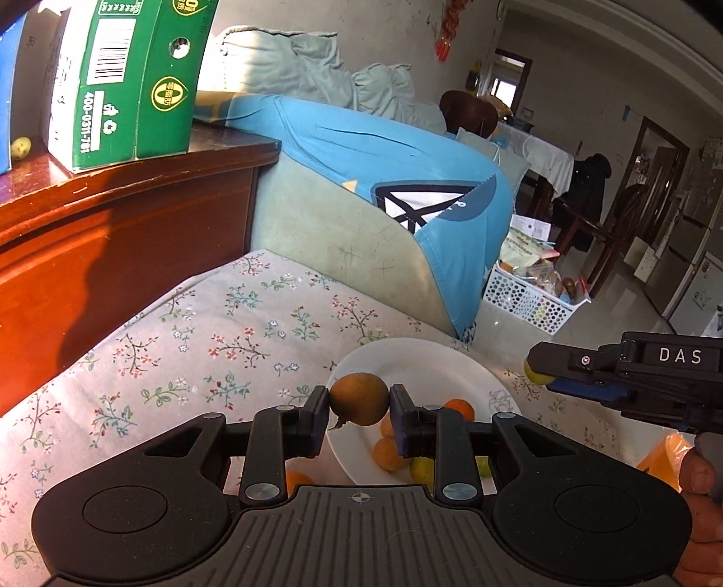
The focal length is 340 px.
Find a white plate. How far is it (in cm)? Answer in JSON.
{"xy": [424, 361], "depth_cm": 35.6}
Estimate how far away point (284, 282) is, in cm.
41.4
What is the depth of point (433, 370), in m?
0.353
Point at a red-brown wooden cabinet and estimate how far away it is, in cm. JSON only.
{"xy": [113, 235], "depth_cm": 24.1}
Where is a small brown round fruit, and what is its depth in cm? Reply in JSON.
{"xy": [359, 399], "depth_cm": 14.3}
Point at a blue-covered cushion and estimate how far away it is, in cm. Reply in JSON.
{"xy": [384, 180], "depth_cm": 35.8}
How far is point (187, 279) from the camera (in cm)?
36.6
